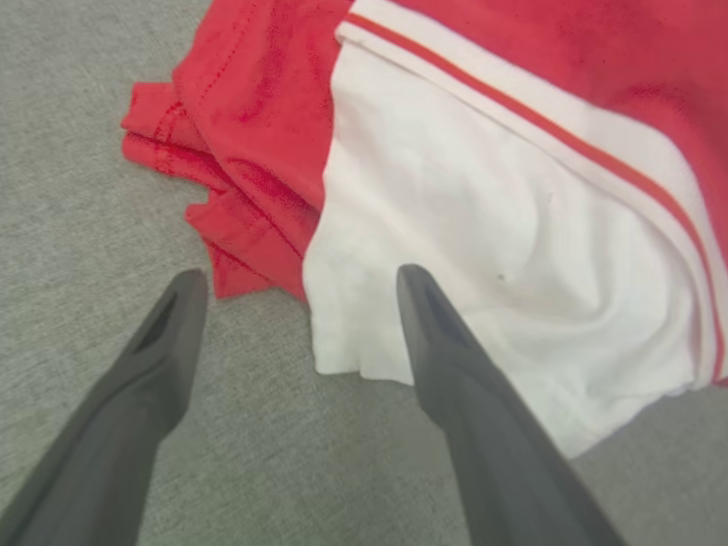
Q: Please estimate how far the white sleeve seen at (484, 233) lies from pixel (7, 265). In centimetres, please. Round it. Leave out the unit.
A: 15
Q: Give me the range from the camera to pixel (415, 164). In centimetres, please. Round it. Leave out the unit.
A: 14
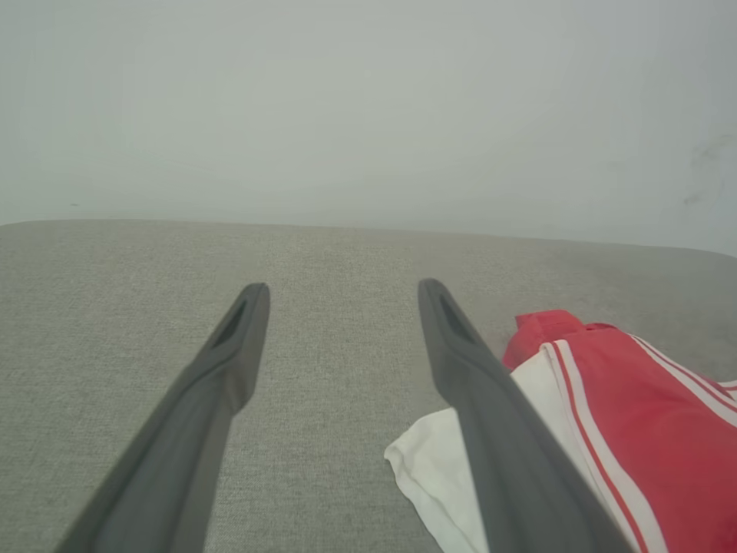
Q: Please estimate how far pixel (247, 149) lies from the garment seen at (679, 446). In centimetres, please. Round it. Leave out the unit.
A: 59
Q: Give me the range from the camera to the garment seen at (679, 446). In centimetres, please. Round it. Leave out the unit.
A: 21
